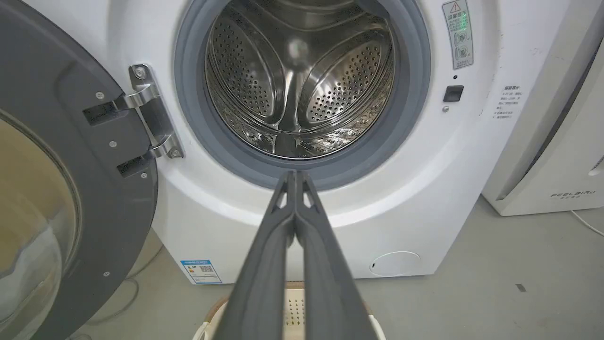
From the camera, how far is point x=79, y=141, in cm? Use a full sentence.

The camera is separated from point x=79, y=141 by 24.6 cm.

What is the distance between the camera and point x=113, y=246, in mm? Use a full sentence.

The z-distance from the camera to point x=113, y=246 is 313 mm.

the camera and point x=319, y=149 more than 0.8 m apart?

no

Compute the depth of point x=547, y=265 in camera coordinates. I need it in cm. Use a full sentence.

Point x=547, y=265 has a depth from the camera of 57.7 cm.

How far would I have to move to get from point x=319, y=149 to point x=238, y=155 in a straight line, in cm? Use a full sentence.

Point x=319, y=149 and point x=238, y=155 are 15.8 cm apart.

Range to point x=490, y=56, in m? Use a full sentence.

Point x=490, y=56 has a depth from the camera of 0.270 m.

